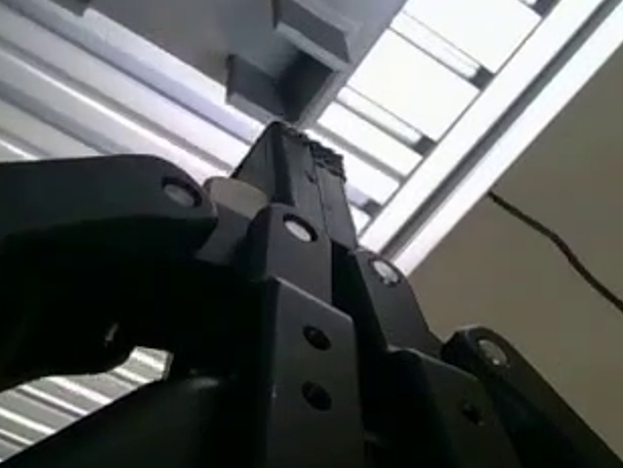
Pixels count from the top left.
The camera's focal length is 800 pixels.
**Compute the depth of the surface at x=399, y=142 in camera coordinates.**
36.7 cm

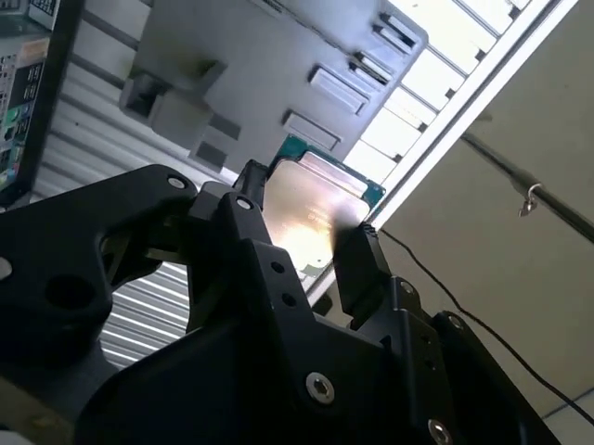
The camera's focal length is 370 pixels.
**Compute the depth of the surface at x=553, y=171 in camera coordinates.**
133.8 cm

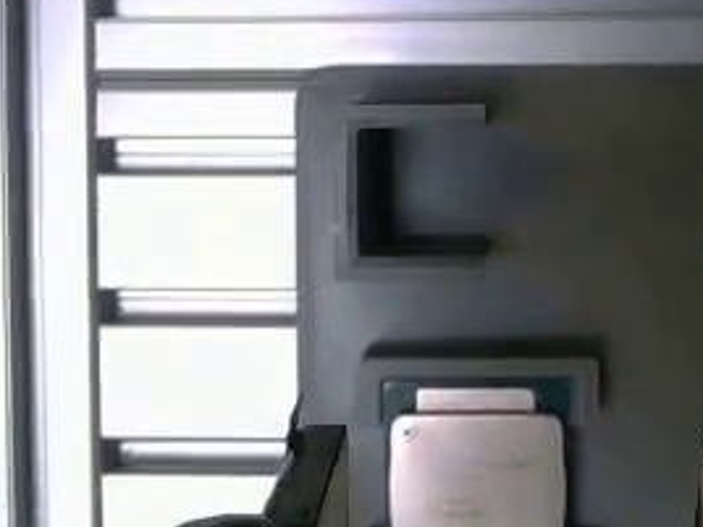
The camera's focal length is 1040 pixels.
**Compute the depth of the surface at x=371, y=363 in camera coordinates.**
25.8 cm

